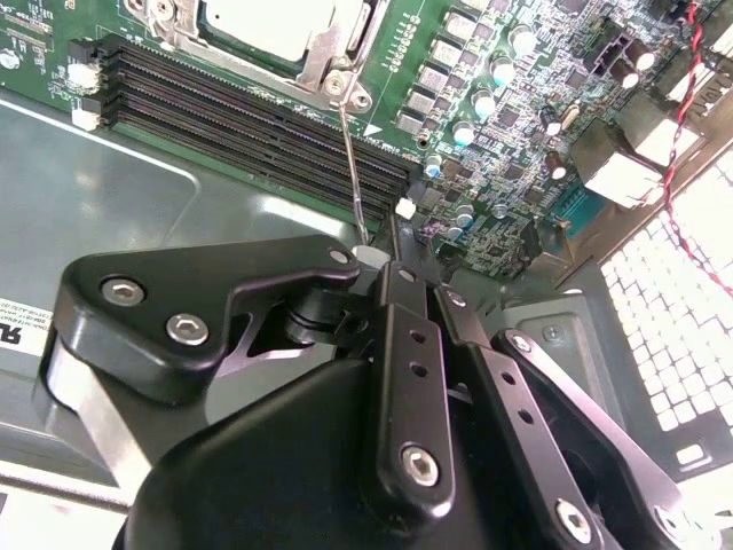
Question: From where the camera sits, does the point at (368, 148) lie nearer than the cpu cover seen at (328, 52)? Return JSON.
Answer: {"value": false}

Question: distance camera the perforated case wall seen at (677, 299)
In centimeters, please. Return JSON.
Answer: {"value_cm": 15.0}

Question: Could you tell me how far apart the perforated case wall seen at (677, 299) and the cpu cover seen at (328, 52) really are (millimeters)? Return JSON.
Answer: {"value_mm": 152}

